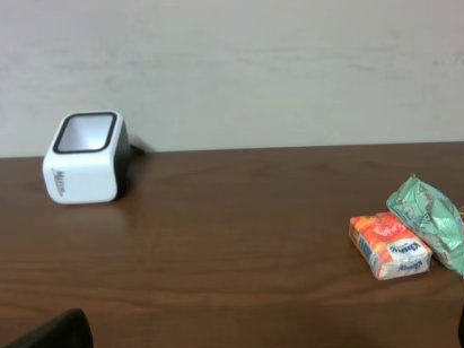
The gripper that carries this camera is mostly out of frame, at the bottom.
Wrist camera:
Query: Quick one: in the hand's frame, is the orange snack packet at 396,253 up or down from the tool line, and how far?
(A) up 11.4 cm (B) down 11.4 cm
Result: B
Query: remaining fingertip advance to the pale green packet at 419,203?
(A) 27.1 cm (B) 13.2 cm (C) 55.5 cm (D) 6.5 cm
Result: A
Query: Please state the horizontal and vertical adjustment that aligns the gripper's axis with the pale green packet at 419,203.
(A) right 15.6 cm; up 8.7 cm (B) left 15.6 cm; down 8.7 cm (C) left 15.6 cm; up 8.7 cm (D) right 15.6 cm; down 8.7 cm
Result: D
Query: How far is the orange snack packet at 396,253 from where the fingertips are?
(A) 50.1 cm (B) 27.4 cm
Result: B
